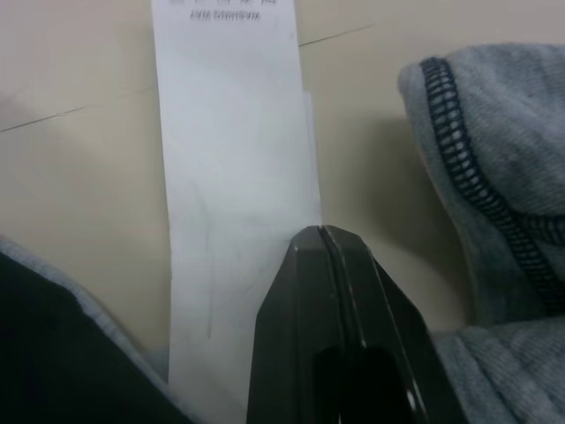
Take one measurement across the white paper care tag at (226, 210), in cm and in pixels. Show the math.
Actual span ≈ 4.3 cm
Opposite edges: (169, 213), (319, 206)
Span in the image = sqrt((319 - 169)^2 + (213 - 206)^2) = 150 px
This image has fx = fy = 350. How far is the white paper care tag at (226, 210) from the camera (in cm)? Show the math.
Distance from the camera = focal length * actual span / span in the image = 350 * 4.3 / 150 = 10.0 cm
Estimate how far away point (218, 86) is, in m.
0.106
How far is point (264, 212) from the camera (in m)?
0.098
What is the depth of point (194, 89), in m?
0.106
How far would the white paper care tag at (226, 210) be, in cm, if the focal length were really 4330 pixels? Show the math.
Distance from the camera = focal length * actual span / span in the image = 4330 * 4.3 / 150 = 124.1 cm
